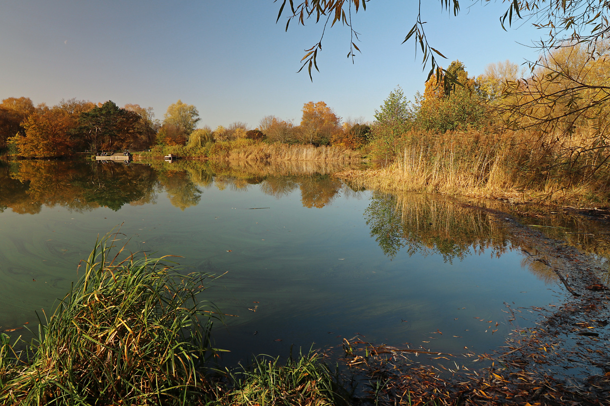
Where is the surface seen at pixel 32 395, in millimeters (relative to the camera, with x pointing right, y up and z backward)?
(-1373, -972, -1561)

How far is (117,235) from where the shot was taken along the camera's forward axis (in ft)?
17.5

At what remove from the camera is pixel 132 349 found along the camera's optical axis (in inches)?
69.4

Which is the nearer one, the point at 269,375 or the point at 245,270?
the point at 269,375

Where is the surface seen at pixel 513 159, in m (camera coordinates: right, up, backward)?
(5.73, 1.20, -9.84)

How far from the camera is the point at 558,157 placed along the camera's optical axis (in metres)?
4.52

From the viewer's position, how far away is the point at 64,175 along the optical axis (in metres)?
16.1

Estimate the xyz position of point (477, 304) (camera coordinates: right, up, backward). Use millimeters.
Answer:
(1684, -1008, -3425)

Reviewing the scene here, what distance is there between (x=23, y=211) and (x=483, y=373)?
902cm

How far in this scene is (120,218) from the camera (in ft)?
22.2

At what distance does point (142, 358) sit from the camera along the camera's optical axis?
5.88 feet

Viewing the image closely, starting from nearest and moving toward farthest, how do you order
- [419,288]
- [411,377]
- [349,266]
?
[411,377] → [419,288] → [349,266]

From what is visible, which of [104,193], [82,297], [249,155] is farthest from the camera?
[249,155]

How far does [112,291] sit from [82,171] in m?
21.6

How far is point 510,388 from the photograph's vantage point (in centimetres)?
208

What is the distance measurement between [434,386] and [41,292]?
12.2 feet

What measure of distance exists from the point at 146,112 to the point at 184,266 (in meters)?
60.1

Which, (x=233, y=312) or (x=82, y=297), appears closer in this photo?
(x=82, y=297)

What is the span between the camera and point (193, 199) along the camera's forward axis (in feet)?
32.0

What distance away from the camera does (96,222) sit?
250 inches

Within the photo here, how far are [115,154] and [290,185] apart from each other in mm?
29744

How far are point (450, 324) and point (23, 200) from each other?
34.2 ft

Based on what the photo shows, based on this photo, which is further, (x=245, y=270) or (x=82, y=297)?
(x=245, y=270)
